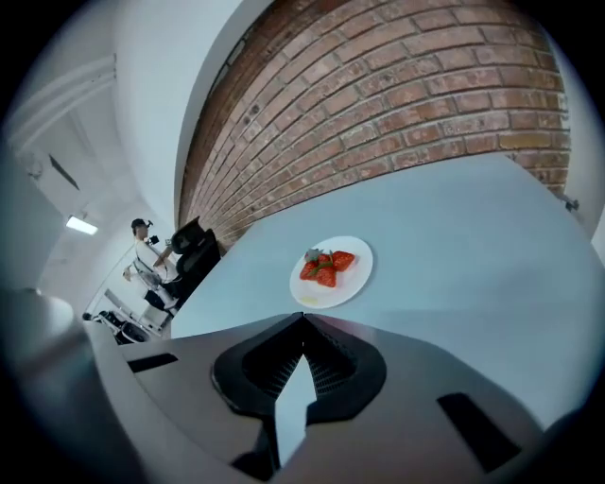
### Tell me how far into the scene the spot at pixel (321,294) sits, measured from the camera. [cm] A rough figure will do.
21 centimeters

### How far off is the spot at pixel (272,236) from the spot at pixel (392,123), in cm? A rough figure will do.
56 centimeters

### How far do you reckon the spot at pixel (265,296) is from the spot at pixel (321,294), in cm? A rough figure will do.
16 centimeters

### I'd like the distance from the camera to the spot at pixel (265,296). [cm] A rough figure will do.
31 centimeters

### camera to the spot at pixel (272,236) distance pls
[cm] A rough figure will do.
56 centimeters

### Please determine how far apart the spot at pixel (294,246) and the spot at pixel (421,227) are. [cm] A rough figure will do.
30 centimeters

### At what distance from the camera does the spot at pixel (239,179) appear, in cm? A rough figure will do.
76 centimeters

